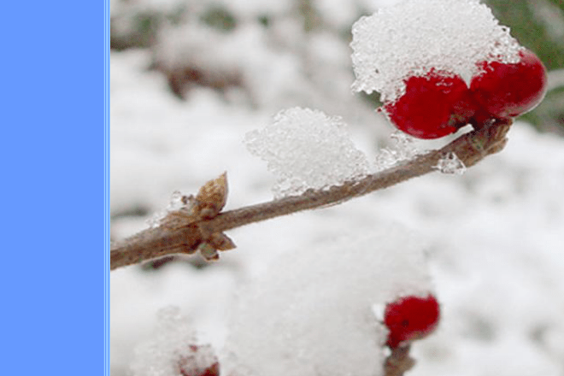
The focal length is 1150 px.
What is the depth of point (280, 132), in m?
0.12
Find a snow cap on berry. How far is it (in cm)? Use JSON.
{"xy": [427, 40], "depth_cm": 11.5}
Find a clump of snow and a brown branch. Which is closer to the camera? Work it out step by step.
Clump of snow: at (324, 315), depth ≈ 14.4 cm
Brown branch: at (311, 198), depth ≈ 11.1 cm
Comparison: 11.1 < 14.4
Answer: brown branch
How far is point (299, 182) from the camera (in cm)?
11.4
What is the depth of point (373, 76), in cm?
11.5
